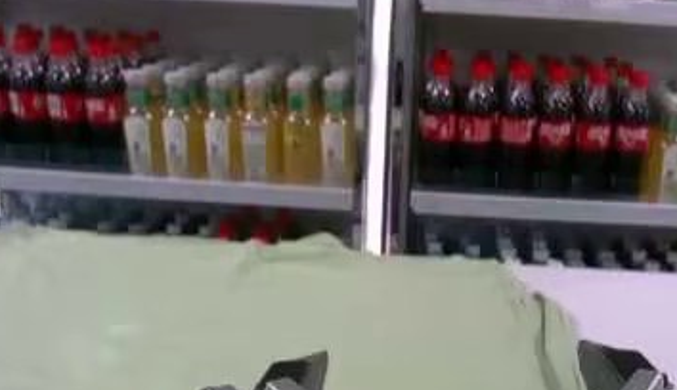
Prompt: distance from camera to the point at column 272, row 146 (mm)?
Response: 1209 millimeters.

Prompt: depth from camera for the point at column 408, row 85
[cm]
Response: 112.9 centimeters.

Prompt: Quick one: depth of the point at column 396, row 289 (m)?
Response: 0.566 meters.

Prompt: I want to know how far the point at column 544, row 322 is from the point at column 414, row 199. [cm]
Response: 65.9 centimeters.

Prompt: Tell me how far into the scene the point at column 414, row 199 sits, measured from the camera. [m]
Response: 1.142 meters.

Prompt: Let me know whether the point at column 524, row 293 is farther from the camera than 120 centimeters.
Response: No.

